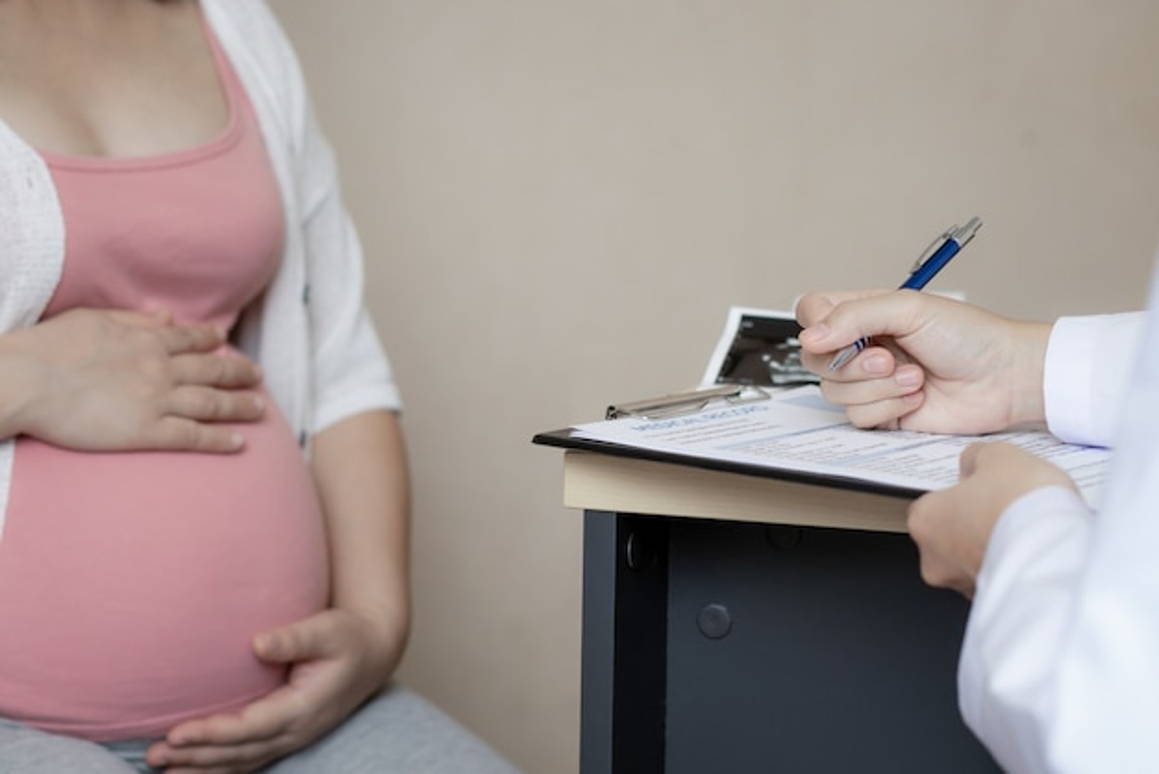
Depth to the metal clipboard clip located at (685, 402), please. 3.6 feet
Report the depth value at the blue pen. 3.6 feet
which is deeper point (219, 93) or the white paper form Point (219, 93)
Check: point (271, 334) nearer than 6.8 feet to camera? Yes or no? Yes
